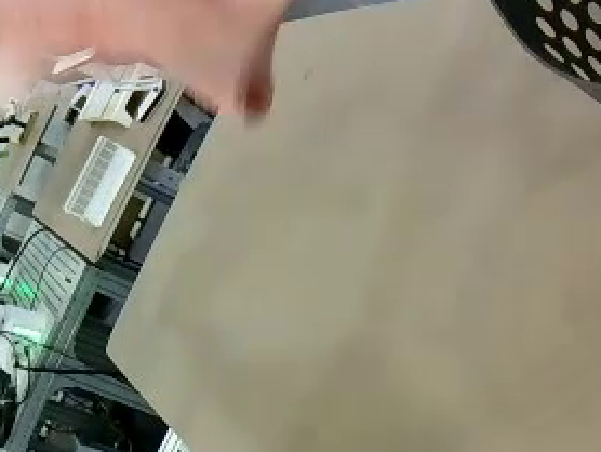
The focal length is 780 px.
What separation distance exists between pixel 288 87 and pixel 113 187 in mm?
1204

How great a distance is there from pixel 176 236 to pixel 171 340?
8.18 inches

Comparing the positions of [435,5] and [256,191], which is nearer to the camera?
[435,5]

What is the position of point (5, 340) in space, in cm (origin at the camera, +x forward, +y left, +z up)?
(202.1, 80.8, -30.1)

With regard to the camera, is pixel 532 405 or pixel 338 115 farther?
pixel 338 115

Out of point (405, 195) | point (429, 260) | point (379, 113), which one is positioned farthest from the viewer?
point (379, 113)

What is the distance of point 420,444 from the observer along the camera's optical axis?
591 mm

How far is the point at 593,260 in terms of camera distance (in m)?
0.54

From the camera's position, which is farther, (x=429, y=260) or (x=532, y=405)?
(x=429, y=260)

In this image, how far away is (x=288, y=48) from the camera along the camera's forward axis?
3.822 ft

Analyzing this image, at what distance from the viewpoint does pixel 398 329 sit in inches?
26.67

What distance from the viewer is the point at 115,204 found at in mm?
2100

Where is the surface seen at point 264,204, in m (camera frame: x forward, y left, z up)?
(0.991, 0.045, 0.028)

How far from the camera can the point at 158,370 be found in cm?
102.5

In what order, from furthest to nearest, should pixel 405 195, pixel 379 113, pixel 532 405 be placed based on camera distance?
pixel 379 113 > pixel 405 195 > pixel 532 405

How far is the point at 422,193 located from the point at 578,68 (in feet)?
1.08

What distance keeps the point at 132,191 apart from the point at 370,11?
1206mm

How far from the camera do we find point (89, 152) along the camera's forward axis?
2.58m

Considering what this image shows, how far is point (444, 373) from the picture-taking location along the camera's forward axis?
60.5 cm

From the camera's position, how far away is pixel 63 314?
194.0 centimetres

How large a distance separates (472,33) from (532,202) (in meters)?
0.26

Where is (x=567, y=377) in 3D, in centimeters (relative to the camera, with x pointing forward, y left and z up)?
(50.9, -18.5, -10.0)

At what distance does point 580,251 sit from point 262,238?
47.6 centimetres
